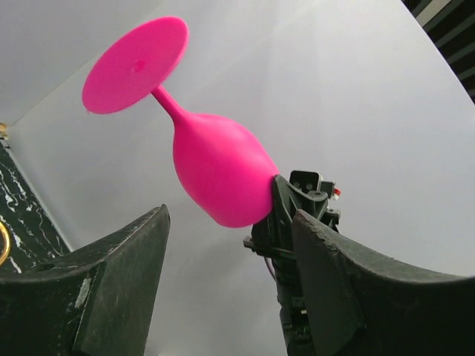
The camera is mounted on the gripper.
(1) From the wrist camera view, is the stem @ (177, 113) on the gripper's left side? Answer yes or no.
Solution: Yes
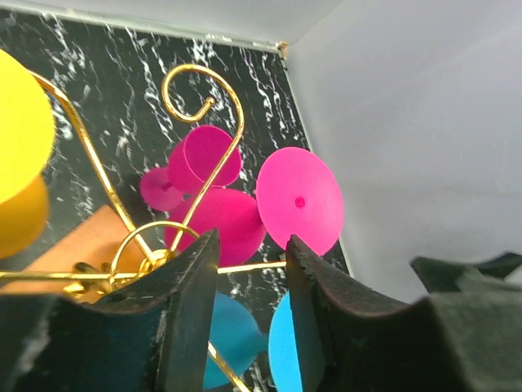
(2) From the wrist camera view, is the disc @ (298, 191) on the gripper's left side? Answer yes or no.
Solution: No
